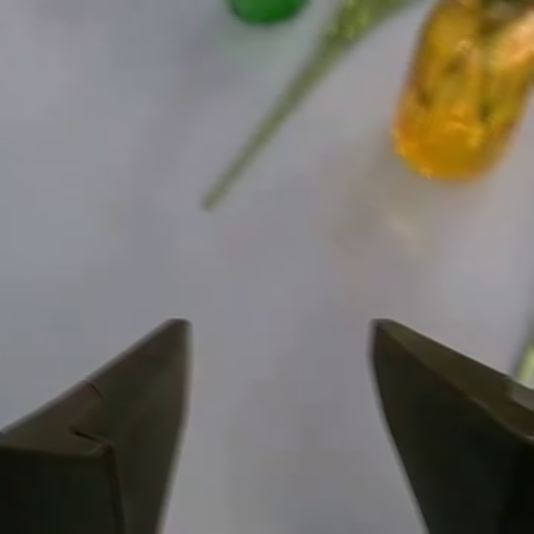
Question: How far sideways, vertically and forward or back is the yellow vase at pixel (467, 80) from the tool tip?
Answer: right 8.6 centimetres / up 5.6 centimetres / forward 12.8 centimetres

